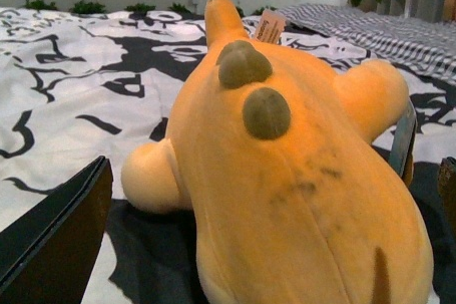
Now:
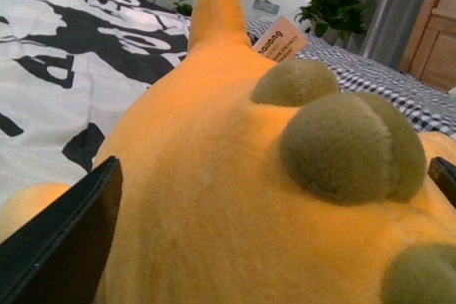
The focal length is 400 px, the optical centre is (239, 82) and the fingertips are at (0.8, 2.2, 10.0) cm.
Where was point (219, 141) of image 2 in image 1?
[209, 110]
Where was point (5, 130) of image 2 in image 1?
[110, 131]
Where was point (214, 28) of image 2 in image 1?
[219, 31]
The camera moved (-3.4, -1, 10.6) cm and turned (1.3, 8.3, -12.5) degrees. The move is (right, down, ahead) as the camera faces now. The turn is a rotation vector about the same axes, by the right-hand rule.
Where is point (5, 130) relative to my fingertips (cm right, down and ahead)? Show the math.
Match in image 1: (110, 131)
Lens distortion: small, but the shift is too small to rely on once the turn is undone
Estimated depth ≈ 25.7 cm
Right of the camera ≈ -15.2 cm
Down from the camera ≈ 3.1 cm
From the fingertips = (right, down, depth) - fingertips = (-15.2, 3.1, 25.7) - (0.8, 2.2, 10.0) = (-16.0, 0.9, 15.7) cm
Between the fingers? no
